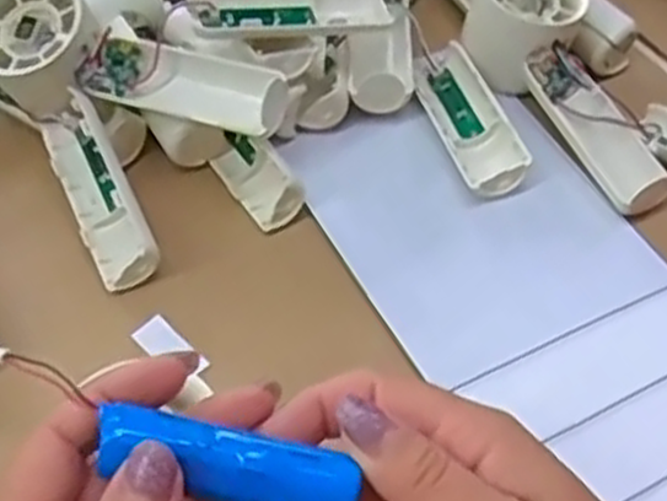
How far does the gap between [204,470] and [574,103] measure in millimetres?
307

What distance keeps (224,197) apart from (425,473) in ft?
0.765

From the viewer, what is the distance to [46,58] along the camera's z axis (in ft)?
1.456

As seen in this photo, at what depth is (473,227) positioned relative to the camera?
0.453 meters

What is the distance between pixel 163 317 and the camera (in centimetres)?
41.8

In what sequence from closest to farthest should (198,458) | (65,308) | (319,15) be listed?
(198,458)
(65,308)
(319,15)

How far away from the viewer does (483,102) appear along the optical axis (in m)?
0.483

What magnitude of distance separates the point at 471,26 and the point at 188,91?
158 mm

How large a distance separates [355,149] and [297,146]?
2.9 cm

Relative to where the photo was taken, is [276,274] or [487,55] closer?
[276,274]

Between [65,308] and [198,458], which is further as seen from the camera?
[65,308]

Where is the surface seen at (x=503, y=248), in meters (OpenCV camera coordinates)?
(0.081, -0.001, 0.450)

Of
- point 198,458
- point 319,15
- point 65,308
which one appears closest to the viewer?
point 198,458

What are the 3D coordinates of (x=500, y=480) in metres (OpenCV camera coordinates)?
(0.047, 0.065, 0.266)

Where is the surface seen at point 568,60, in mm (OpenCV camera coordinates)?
(120, -97, 483)

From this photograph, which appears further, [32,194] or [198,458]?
[32,194]

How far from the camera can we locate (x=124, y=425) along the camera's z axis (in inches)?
10.22

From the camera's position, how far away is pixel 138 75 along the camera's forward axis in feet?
1.514

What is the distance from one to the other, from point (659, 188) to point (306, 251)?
17.2 cm

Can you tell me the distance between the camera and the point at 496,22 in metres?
0.493

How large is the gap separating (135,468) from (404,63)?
0.295m

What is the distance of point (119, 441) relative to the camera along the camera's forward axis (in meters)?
0.259

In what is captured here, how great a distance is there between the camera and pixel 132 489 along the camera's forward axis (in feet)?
0.821
